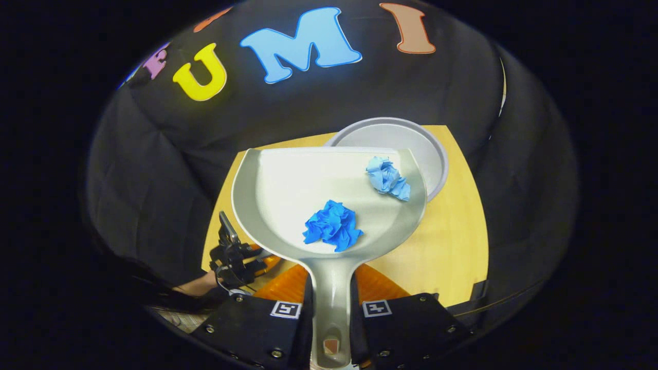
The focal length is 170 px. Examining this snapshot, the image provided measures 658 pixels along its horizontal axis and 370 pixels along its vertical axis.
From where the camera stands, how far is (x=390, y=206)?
172 millimetres

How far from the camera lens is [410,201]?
0.161m

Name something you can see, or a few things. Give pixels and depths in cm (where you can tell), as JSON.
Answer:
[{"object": "desk", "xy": [453, 231]}, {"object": "dustpan", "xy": [298, 180], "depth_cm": 18.6}, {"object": "dark blue paper ball", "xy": [333, 225], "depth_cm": 15.9}]

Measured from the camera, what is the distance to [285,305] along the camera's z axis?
0.071 metres

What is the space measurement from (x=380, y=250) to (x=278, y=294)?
0.094 m

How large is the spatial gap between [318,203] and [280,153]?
0.272ft

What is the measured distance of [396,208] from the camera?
17.1 centimetres

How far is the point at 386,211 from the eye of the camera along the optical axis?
17.1cm

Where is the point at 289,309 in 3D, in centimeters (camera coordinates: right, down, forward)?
(-1.8, 6.3, 6.8)

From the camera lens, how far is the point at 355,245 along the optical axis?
0.158m

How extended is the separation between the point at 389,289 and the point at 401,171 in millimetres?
149

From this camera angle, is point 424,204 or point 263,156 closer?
point 424,204

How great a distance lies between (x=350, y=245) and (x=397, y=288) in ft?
0.226

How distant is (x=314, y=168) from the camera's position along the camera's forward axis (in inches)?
7.43

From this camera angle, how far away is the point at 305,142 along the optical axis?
62.7 centimetres

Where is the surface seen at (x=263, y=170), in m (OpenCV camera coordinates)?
(-0.072, -0.041, 0.188)
